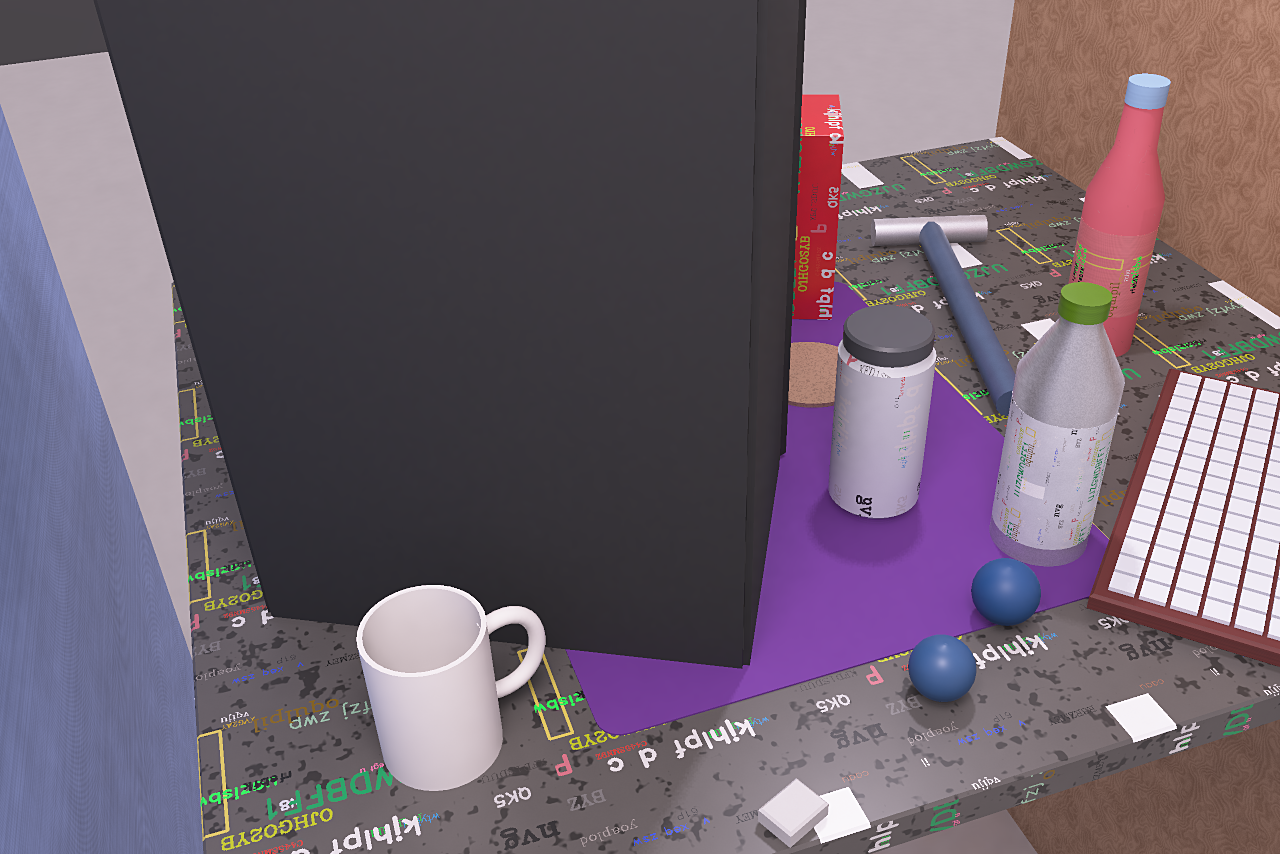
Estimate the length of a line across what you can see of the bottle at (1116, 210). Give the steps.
Physical size ≈ 5.9 cm
Edges: (1084, 203), (1159, 220)
Apparent size = √((1159 - 1084)² + (220 - 203)²) = 77 px
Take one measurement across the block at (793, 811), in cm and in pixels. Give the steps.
Physical size ≈ 3.3 cm
Edges: (771, 831), (814, 793)
Apparent size = √((814 - 771)² + (831 - 793)²) = 57 px
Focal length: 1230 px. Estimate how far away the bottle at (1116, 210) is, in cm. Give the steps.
Depth = focal length × physical size / apparent size = 1230 × 5.9 / 77 = 94.2 cm
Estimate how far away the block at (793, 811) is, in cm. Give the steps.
Depth = focal length × physical size / apparent size = 1230 × 3.3 / 57 = 71.2 cm
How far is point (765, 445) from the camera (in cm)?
75.2
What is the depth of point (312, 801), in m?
0.698
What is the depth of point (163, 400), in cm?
274.4
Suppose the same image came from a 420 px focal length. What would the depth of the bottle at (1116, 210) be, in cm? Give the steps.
Depth = focal length × physical size / apparent size = 420 × 5.9 / 77 = 32.2 cm
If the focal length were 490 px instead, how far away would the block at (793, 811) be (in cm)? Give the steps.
Depth = focal length × physical size / apparent size = 490 × 3.3 / 57 = 28.4 cm
